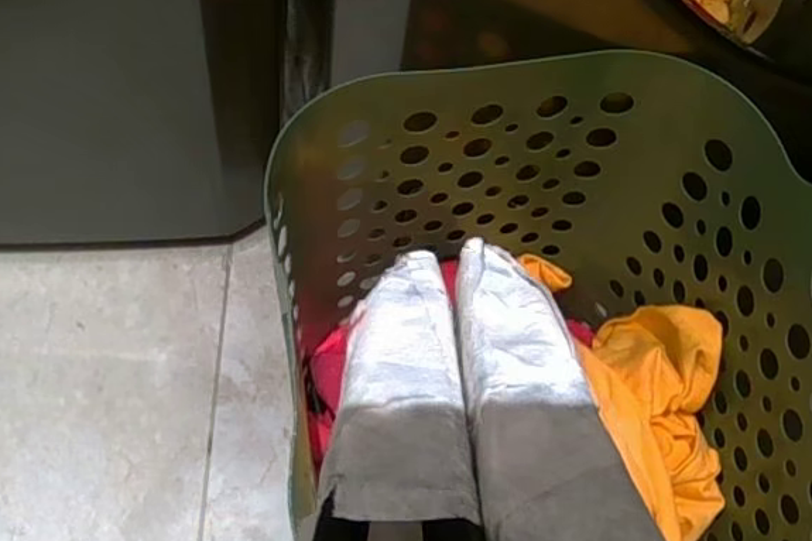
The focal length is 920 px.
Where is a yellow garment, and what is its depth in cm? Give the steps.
Location: (650, 362)
Opposite edges: (638, 310), (715, 515)
Size in the image = sqrt((715 - 638)**2 + (515 - 310)**2) = 219 px
True size ~ 13.7 cm
Distance = focal length * true size / size in the image = 920 * 13.7 / 219 = 57.6 cm
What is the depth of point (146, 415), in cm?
71.5
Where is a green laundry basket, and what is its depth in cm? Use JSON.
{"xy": [600, 160], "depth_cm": 58.1}
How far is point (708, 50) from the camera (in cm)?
50.2
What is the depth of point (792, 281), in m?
0.481
